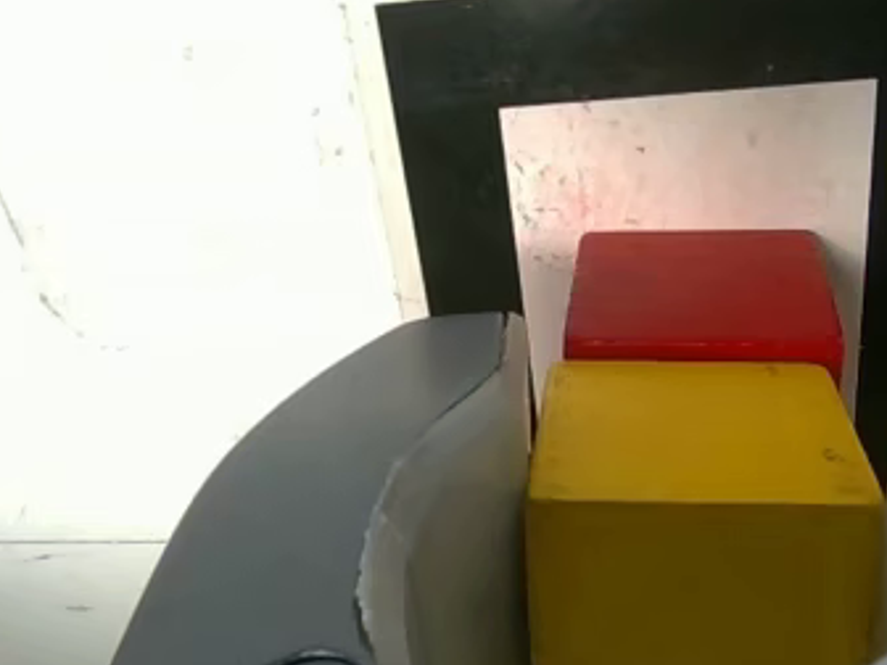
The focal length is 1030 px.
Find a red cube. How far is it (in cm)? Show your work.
Location: (700, 291)
Opposite edges: (574, 286), (834, 307)
Apparent span = √((834 - 574)² + (307 - 286)²) = 261 px
Actual span ≈ 4.0 cm
Distance from the camera = focal length · actual span / apparent span = 1030 · 4.0 / 261 = 15.8 cm
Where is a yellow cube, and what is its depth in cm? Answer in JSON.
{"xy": [695, 542], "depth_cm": 11.5}
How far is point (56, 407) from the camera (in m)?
0.22
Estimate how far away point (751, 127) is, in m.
0.17
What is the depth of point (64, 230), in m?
0.20
